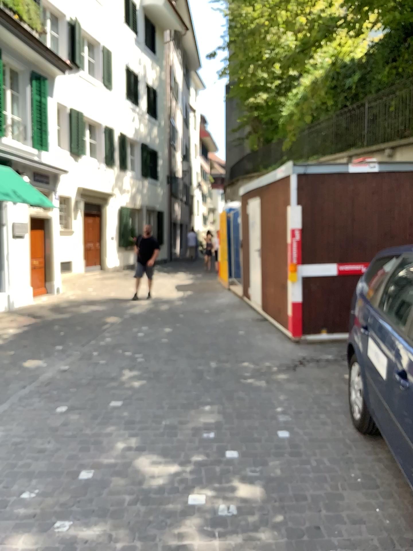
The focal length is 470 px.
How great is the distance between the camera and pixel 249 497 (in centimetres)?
277

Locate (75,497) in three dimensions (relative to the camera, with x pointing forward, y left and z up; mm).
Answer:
(2842, 805, -1360)

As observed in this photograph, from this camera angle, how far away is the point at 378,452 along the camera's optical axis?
10.6 ft

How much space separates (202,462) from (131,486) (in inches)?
20.4

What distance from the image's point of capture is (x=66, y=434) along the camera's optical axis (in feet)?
12.1

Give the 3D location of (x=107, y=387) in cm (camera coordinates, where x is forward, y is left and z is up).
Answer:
(473, 101, -115)

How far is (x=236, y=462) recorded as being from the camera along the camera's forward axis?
3184 millimetres

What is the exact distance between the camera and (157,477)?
3020mm

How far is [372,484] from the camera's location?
113 inches

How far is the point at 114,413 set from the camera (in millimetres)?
4086

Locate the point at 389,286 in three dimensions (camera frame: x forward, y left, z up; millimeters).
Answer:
(3152, -1230, -84)

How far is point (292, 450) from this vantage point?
334 centimetres

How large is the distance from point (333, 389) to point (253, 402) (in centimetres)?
81

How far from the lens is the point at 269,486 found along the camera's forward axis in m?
2.88
